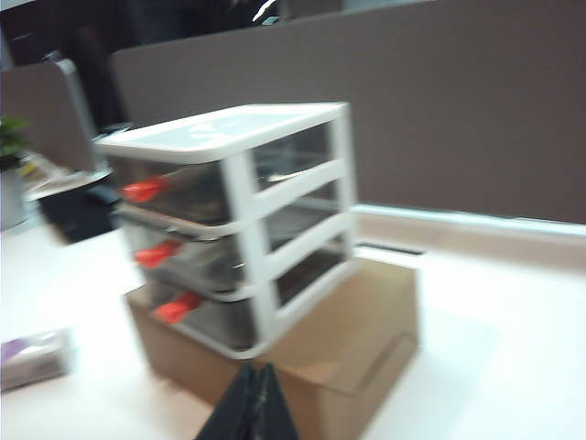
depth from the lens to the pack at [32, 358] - 16.8 inches
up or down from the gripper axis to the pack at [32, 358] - Down
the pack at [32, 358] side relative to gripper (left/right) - Left
